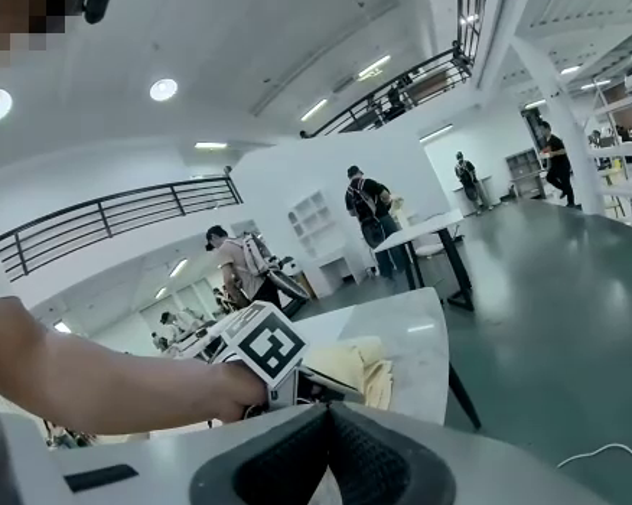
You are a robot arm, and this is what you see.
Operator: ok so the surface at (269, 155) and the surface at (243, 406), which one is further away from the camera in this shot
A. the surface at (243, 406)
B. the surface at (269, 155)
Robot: B
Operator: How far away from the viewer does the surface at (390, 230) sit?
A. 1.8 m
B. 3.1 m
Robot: B
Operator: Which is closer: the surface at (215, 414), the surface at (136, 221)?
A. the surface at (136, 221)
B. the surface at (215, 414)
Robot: B
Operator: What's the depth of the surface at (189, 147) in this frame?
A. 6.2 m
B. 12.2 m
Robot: A
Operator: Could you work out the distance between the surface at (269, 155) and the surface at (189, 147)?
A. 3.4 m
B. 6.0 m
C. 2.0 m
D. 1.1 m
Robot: A
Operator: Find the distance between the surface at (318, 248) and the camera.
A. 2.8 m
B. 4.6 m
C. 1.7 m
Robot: B
